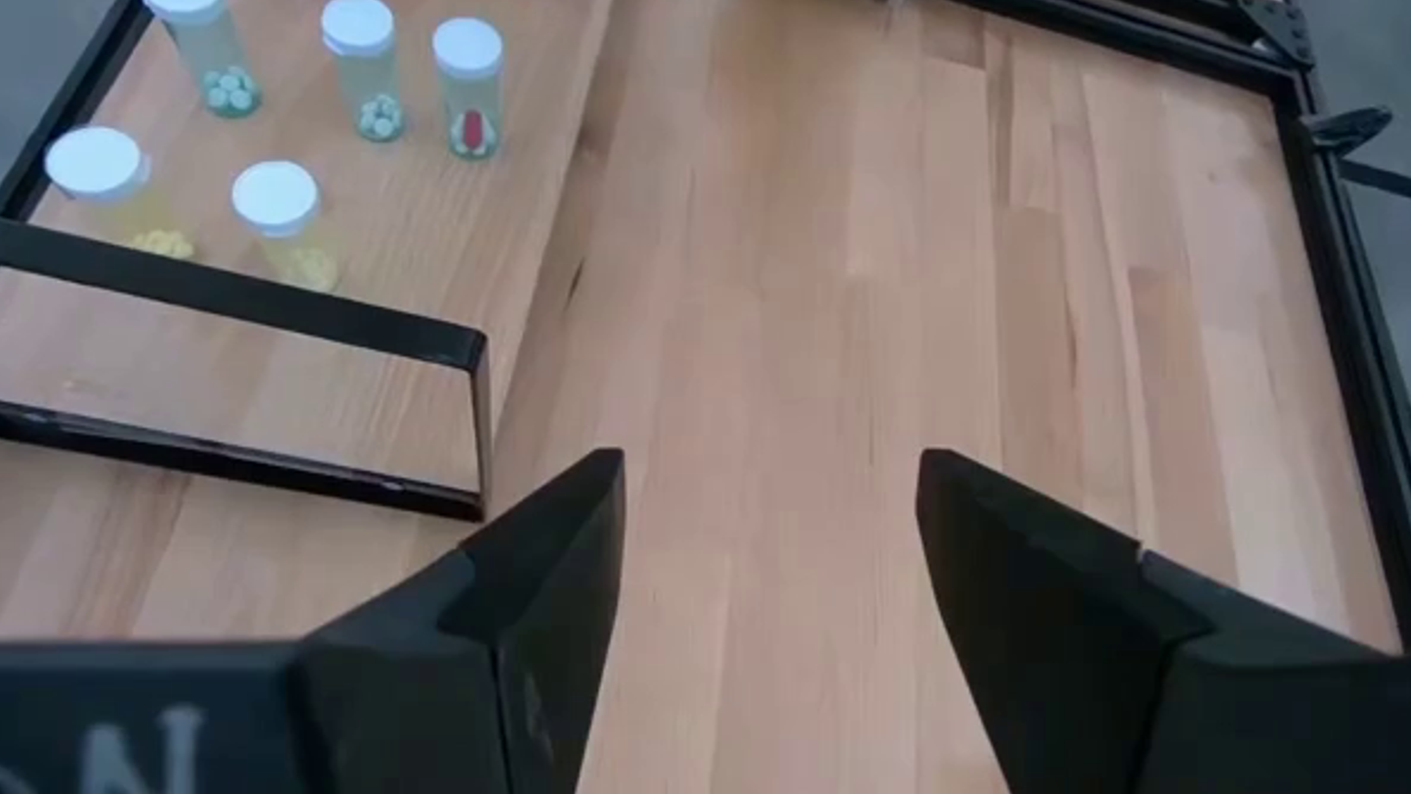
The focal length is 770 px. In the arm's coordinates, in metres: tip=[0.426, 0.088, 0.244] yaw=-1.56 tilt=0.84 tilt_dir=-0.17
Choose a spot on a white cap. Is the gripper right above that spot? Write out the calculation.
White cap: at (271, 186)
Where the gripper would land: (610, 665)
Error right in the image ≈ -0.136 m
Error up in the image ≈ 0.140 m
Image right, in the arm's axes = (cos(yaw), sin(yaw)) = (cos(-1.56), sin(-1.56)) = (0.011, -1.000)
Image up, in the arm's axes = (-sin(yaw), cos(yaw)) = (1.000, 0.011)
Move = error right · image right + error up · image up = -0.136 · (0.011, -1.000) + 0.140 · (1.000, 0.011) = (0.139, 0.138) m
Target = tip + move = (0.426, 0.088) + (0.139, 0.138) = (0.565, 0.226) m
Distance to move = √(0.139² + 0.138²) = 0.196 m
Lined up (within 0.02 m)? 0.196 ≥ 0.02, so no
